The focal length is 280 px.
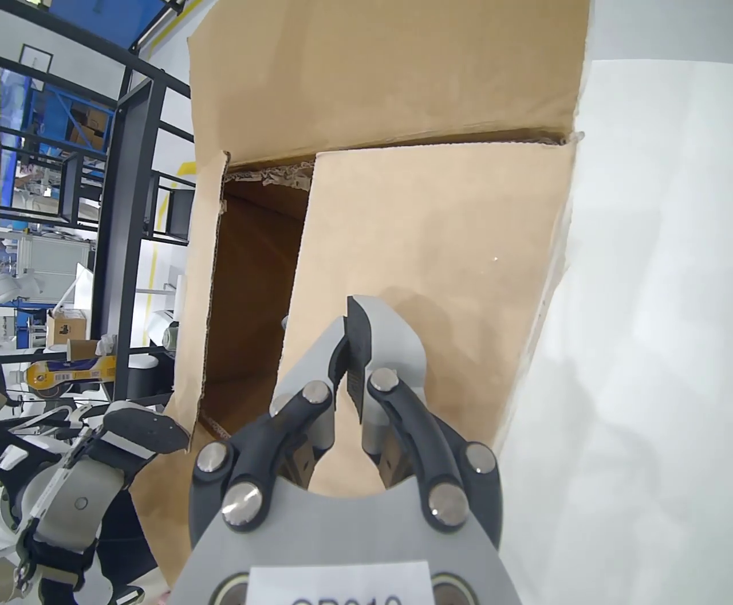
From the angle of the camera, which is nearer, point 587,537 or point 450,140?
point 450,140

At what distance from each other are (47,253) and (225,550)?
12.877 ft

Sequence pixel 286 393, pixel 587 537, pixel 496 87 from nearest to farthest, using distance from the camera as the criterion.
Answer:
pixel 286 393 → pixel 496 87 → pixel 587 537

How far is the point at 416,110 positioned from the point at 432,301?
90 mm

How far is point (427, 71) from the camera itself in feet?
0.387

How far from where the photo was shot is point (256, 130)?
0.198 metres

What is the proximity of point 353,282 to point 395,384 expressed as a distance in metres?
0.081

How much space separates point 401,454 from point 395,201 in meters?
0.110

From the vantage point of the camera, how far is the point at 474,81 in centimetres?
10.7

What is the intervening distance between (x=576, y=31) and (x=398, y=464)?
0.501 ft

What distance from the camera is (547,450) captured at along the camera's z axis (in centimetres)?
22.7

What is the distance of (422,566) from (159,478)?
301mm

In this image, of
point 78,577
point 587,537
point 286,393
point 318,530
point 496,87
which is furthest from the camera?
point 587,537

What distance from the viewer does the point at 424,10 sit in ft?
0.368

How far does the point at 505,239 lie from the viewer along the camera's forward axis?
10.9cm

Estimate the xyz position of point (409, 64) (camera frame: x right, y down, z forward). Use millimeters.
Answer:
(26, -111, 122)

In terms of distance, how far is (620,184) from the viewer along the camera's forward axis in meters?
0.197

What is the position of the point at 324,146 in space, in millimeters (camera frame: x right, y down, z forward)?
(-18, -92, 162)

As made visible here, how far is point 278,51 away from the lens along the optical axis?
16.9 centimetres

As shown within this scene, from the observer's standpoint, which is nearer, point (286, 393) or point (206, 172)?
point (286, 393)

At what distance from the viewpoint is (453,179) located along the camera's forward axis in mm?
119

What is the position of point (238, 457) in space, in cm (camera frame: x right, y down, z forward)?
(-2.7, 3.7, 6.4)
